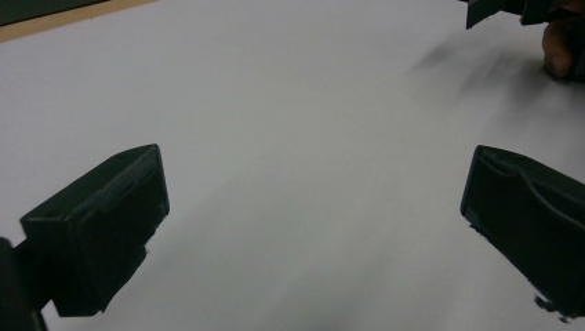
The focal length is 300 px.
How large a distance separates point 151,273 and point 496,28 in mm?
472

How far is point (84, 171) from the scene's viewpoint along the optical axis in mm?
193

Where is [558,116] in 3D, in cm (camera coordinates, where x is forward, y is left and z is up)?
(26.3, -23.5, 4.4)

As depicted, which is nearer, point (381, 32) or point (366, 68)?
point (366, 68)

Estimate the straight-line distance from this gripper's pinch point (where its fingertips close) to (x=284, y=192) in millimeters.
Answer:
82

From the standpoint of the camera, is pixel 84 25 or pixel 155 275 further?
pixel 84 25

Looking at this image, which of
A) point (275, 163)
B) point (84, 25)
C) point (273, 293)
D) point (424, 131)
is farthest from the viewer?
point (84, 25)

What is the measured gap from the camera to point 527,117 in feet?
0.854

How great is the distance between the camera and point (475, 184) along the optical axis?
0.079 m

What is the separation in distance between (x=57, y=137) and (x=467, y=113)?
12.78 inches

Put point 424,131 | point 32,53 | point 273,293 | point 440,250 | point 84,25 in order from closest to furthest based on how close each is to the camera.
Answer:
point 273,293 < point 440,250 < point 424,131 < point 32,53 < point 84,25

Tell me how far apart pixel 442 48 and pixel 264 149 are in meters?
0.260

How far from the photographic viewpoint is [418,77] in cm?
29.7

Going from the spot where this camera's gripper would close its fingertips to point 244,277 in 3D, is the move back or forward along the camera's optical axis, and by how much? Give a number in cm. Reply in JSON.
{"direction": "forward", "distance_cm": 4.0}

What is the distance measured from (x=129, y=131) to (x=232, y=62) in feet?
0.408

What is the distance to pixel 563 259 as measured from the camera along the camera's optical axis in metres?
0.059

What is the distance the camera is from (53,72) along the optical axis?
0.874 ft

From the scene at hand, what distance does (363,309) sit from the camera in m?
0.144

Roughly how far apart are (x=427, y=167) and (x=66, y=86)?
0.300 metres

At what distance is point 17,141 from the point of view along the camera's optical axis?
0.680ft

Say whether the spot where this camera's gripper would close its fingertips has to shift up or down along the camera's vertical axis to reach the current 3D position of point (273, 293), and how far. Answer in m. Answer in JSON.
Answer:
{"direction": "down", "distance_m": 0.061}

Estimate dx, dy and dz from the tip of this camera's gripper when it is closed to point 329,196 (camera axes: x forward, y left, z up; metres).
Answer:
(0.079, -0.013, -0.018)

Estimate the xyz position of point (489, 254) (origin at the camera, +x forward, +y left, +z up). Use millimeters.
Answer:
(168, -111, -50)

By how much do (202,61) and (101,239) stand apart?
26.6 cm

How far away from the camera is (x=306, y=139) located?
0.225 m

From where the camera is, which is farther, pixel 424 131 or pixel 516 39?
pixel 516 39

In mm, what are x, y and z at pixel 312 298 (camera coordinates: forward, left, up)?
(147, -10, -65)
